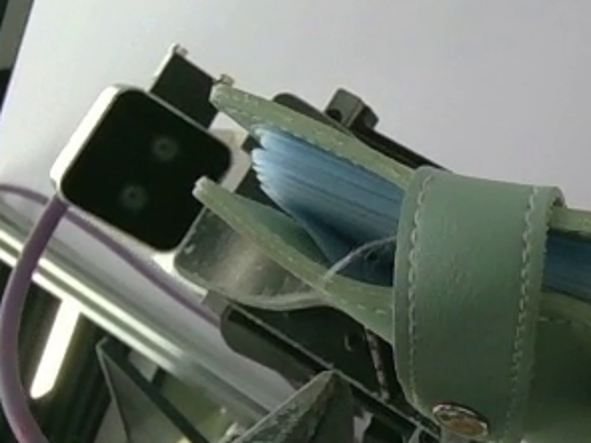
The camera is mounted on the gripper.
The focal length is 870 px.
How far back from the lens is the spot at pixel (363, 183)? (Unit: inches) about 5.8 in
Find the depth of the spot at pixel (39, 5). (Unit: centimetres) about 83.6 cm
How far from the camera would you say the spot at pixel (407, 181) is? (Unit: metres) about 0.140 m
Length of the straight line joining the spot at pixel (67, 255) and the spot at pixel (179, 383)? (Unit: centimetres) about 16.3 cm
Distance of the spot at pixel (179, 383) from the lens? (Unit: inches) about 33.2 in
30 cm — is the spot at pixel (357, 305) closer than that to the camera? yep
